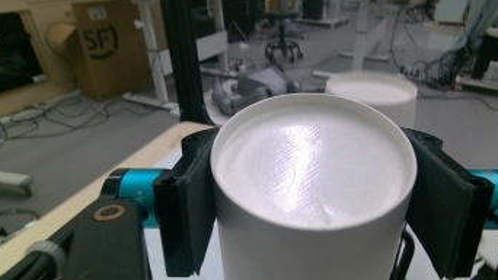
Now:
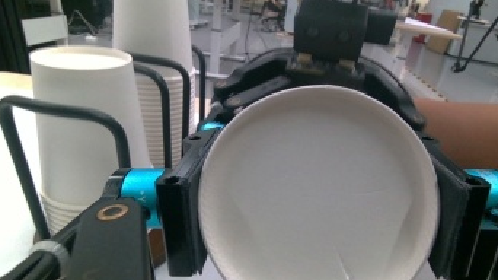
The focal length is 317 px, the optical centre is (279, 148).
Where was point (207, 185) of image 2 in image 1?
moved
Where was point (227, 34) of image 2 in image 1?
[372, 35]
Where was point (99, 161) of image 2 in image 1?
out of view
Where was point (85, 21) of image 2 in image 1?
[239, 30]
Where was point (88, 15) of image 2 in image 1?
[242, 24]
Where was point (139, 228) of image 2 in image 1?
on the gripper
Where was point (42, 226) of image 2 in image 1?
out of view
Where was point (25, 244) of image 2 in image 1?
out of view
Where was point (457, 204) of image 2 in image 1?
on the gripper
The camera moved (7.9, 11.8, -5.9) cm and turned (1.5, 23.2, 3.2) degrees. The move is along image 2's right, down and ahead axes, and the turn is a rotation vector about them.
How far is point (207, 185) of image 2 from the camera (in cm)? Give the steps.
Match in image 1: it moved, so can't triangulate
Estimated depth ≈ 8.1 cm
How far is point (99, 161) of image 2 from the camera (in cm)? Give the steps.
Match in image 1: out of view, so can't triangulate
Estimated depth ≈ 19.5 cm
